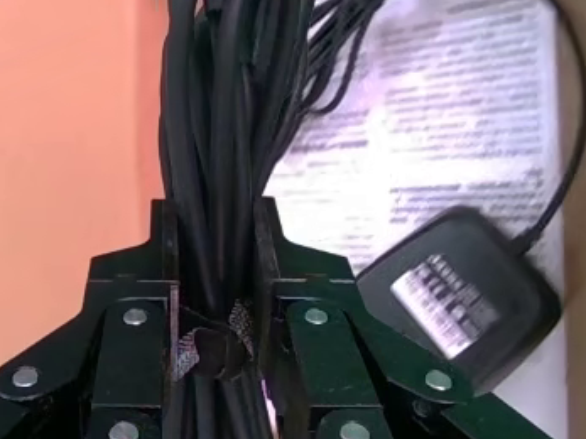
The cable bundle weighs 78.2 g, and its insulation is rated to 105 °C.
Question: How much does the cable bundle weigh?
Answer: The cable bundle weighs 78.2 g.

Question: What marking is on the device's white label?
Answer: Barcode

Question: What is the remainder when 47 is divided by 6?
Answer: The remainder is 5.

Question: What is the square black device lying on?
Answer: The square black device is lying on a sheet of printed paper.

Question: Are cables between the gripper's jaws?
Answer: Yes, a bundle of them.

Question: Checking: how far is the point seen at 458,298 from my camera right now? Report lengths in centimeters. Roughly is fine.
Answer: About 25 centimetres.

